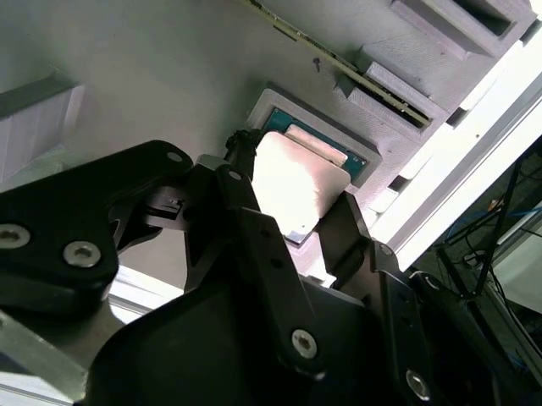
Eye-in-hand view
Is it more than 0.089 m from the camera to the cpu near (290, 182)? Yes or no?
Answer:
Yes
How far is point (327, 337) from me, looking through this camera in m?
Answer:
About 0.069 m
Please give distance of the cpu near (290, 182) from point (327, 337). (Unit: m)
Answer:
About 0.086 m
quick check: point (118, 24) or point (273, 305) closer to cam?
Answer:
Point (273, 305)
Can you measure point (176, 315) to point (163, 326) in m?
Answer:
About 0.004 m
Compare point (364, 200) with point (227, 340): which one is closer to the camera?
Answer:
Point (227, 340)
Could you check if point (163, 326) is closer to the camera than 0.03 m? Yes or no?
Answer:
No
